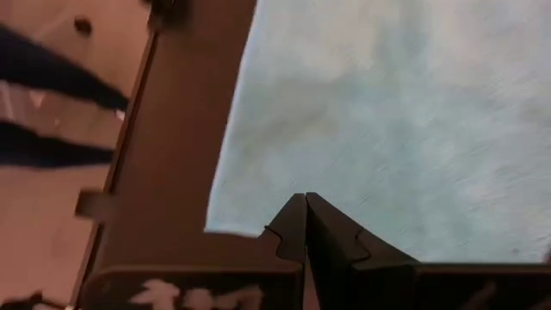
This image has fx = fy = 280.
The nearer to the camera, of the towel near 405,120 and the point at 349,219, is the point at 349,219.
